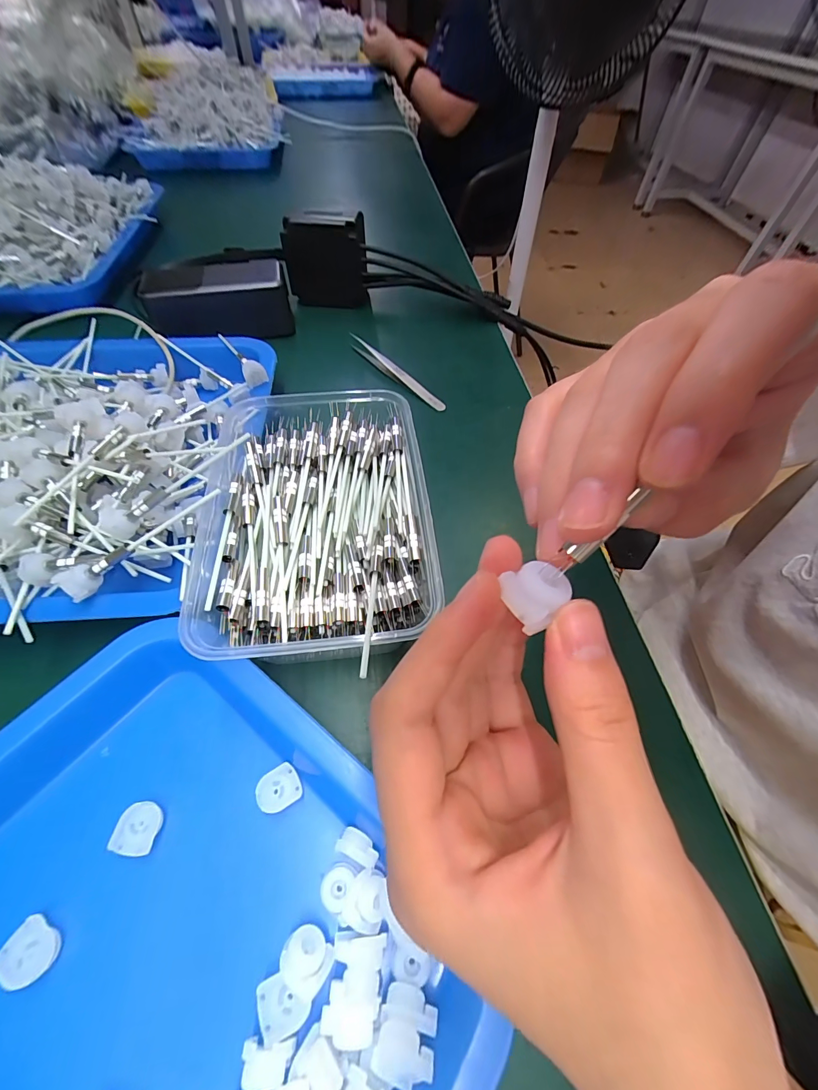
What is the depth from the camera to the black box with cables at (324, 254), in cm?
40.7
